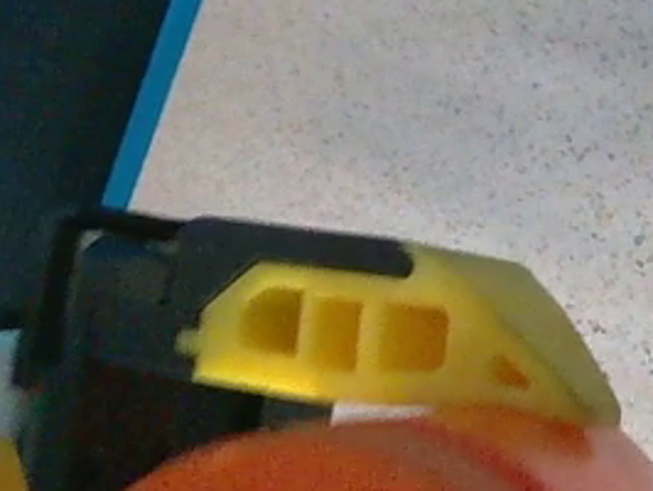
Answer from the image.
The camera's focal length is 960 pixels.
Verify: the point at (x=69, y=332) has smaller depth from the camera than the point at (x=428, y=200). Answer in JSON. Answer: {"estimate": true}
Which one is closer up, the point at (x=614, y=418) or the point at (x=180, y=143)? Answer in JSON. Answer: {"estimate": "point at (x=614, y=418)"}
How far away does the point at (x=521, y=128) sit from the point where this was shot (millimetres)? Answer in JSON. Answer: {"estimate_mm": 432}
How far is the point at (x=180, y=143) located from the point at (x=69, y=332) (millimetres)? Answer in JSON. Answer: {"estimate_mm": 547}
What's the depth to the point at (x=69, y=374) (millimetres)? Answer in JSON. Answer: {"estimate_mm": 171}
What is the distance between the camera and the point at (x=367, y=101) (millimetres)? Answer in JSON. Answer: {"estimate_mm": 533}
